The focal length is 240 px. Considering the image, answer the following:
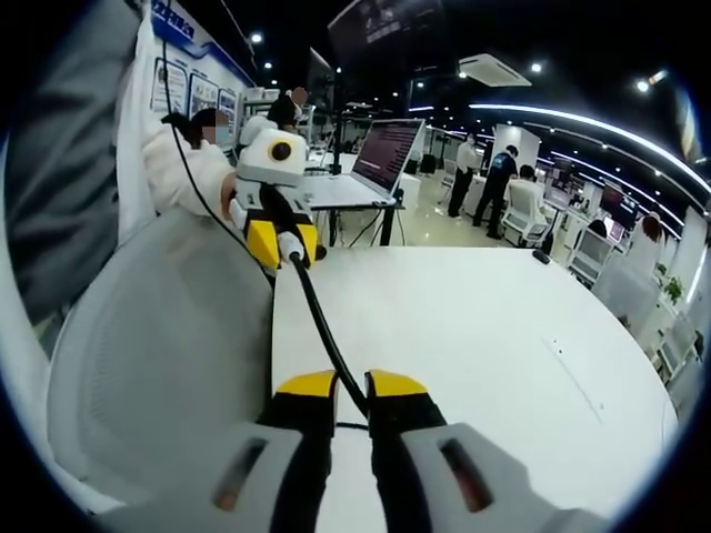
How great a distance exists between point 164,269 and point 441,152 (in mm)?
6292

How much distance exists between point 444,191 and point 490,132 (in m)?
2.421

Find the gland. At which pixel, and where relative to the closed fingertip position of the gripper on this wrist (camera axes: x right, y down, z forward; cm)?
(289, 243), offset (-5.9, -8.2, 6.4)

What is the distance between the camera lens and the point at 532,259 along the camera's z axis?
31.91 inches

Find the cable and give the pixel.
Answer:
[323,322]

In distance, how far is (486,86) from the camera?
2976 mm

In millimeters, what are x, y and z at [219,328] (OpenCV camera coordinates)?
(-188, 84, 276)

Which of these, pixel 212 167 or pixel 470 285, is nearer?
pixel 212 167

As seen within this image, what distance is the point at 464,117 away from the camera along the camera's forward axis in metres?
4.442

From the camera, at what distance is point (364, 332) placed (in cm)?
40.4

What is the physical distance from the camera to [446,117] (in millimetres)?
4560

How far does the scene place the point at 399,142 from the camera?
0.586 meters

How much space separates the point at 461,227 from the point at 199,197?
3696 millimetres

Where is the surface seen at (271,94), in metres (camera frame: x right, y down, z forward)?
(-1.539, -3.154, 3.214)

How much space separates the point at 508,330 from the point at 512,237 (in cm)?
322.1

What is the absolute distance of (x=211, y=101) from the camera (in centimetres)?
199.0

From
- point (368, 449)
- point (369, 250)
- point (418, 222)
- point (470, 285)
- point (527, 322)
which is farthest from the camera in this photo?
point (418, 222)

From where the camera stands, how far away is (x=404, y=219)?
7.514 feet

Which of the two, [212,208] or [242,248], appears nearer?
[212,208]
